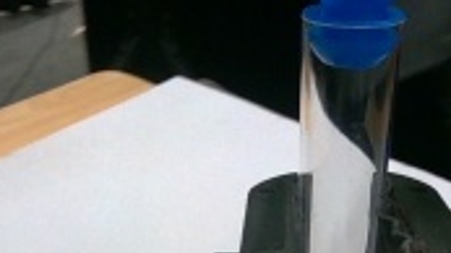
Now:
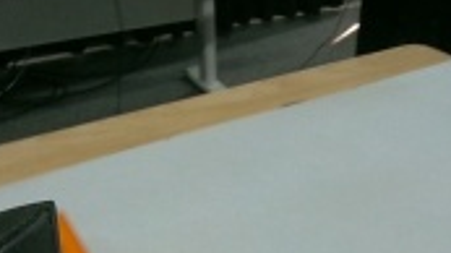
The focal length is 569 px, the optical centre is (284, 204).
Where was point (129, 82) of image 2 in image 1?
out of view
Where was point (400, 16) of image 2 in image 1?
[127, 12]
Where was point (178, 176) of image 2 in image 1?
out of view
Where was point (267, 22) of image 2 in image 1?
out of view
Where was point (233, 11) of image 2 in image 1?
out of view
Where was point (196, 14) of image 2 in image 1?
out of view
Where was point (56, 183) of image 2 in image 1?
out of view
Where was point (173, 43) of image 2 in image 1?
out of view
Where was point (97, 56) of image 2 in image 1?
out of view
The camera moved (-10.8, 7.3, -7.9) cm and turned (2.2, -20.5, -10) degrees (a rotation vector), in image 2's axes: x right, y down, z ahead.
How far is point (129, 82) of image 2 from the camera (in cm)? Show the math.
Same point in image 1: out of view, so can't triangulate
Estimated depth ≈ 202.4 cm
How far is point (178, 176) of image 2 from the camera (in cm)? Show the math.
Same point in image 1: out of view, so can't triangulate
Estimated depth ≈ 42.1 cm
